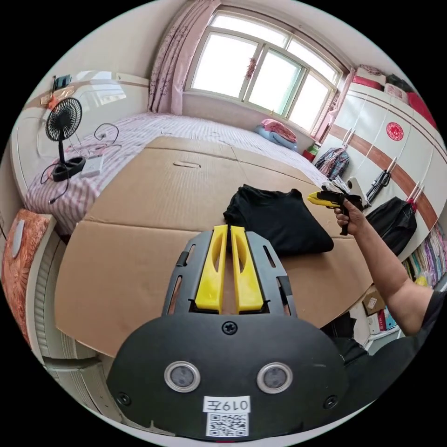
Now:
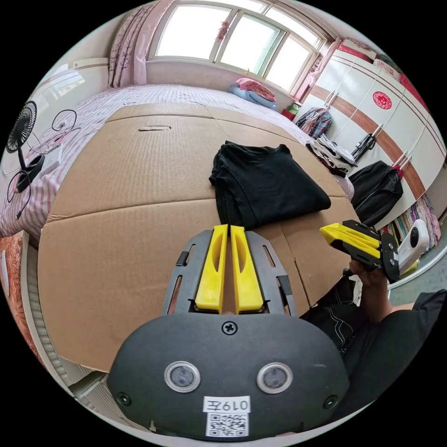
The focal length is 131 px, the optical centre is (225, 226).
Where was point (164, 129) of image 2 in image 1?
[195, 167]
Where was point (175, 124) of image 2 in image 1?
[204, 163]
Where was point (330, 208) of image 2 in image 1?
[334, 250]
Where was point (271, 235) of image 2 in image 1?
hidden
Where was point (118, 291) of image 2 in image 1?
[138, 289]
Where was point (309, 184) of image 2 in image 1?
[314, 226]
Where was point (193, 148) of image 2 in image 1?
[217, 188]
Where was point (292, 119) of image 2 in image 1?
[311, 161]
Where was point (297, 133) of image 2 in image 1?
[315, 175]
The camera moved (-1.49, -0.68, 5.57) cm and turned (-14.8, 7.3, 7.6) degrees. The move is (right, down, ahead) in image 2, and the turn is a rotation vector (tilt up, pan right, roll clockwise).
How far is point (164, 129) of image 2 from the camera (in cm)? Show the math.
In image 1: (195, 167)
Lens distortion: too large to triangulate
Depth ≈ 33.9 cm
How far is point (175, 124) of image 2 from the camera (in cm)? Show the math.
In image 1: (204, 163)
Lens distortion: too large to triangulate
Depth ≈ 37.2 cm
